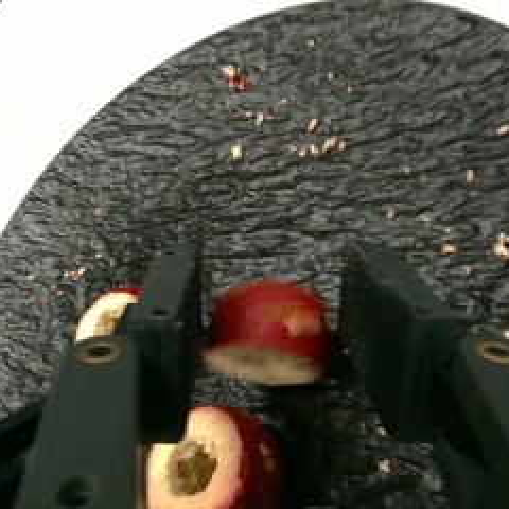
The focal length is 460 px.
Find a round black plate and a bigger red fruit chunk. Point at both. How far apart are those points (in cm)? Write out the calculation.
Round black plate: at (490, 151), depth ≈ 10.7 cm
Bigger red fruit chunk: at (266, 348), depth ≈ 9.0 cm
Offset in the image plane ≈ 6.9 cm
Depth offset = 10.7 - 9.0 = 1.7 cm
Total distance = sqrt(offset in the image plane^2 + depth offset^2) = sqrt(6.9^2 + 1.7^2) = 7.1 cm
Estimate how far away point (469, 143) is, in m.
0.112
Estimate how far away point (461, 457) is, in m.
0.060
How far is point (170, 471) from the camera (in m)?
0.100
